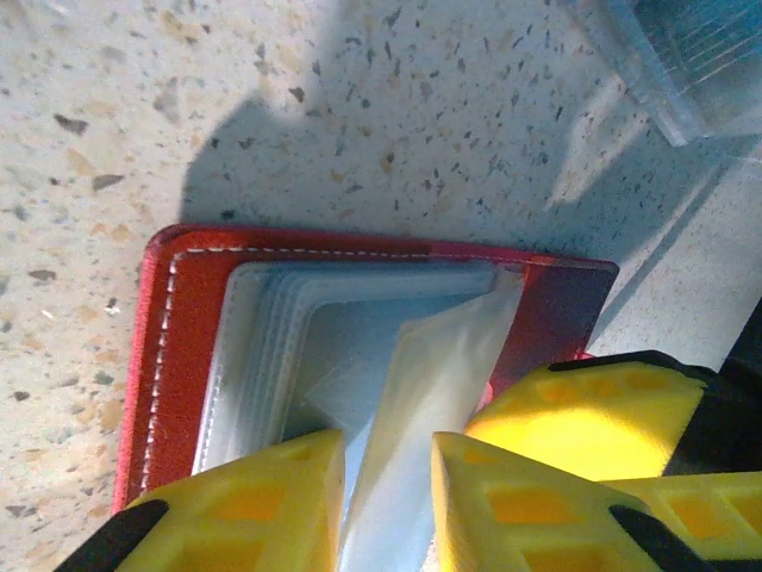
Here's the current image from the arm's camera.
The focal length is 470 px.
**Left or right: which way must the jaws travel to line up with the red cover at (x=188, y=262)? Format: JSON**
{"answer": "left"}

